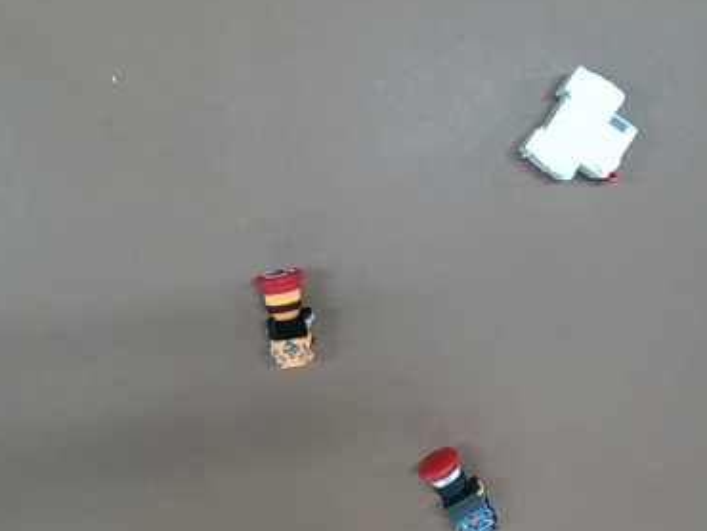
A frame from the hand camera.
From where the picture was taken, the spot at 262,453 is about 64 cm away.
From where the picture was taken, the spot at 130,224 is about 62 cm away.
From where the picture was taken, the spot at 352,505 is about 64 cm away.
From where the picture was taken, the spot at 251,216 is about 62 cm away.
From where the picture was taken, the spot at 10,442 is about 65 cm away.
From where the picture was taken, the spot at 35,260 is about 63 cm away.
